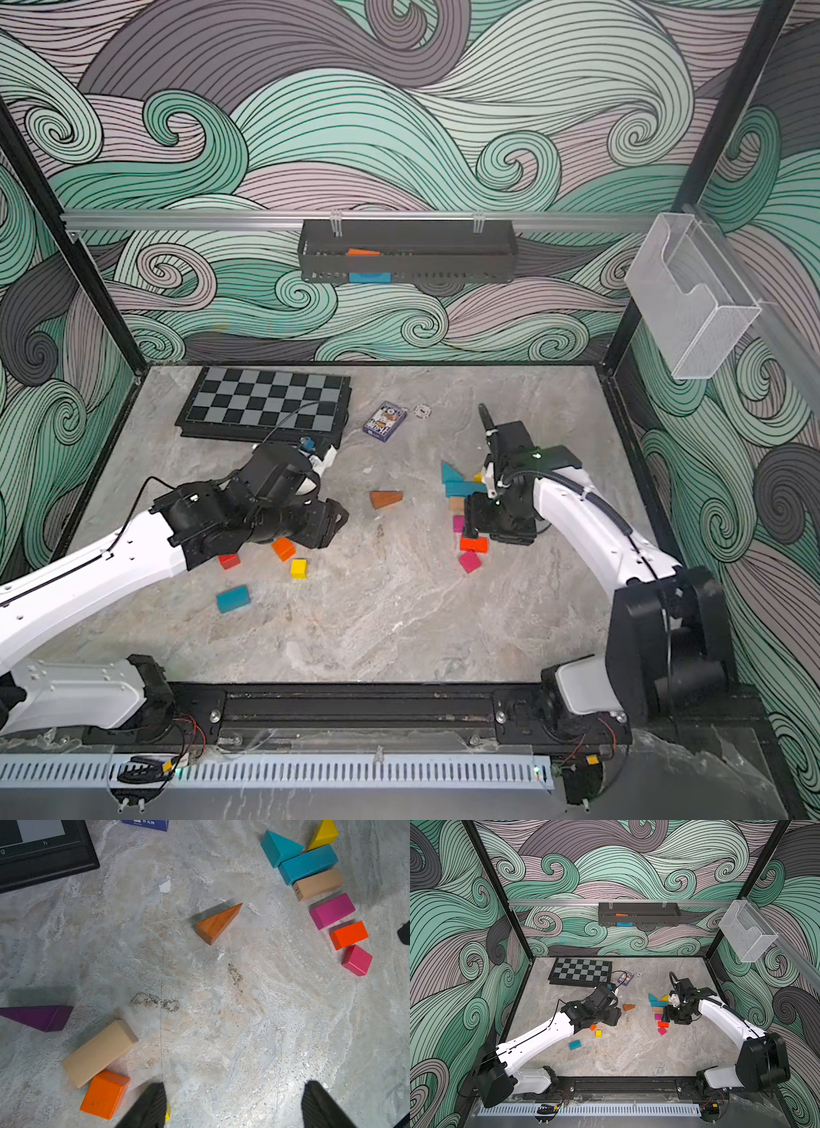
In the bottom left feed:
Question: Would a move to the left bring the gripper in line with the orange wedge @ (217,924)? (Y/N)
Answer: Y.

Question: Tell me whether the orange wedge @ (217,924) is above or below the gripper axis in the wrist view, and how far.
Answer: 0.5cm up.

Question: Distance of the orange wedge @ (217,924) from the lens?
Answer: Roughly 26.7cm.

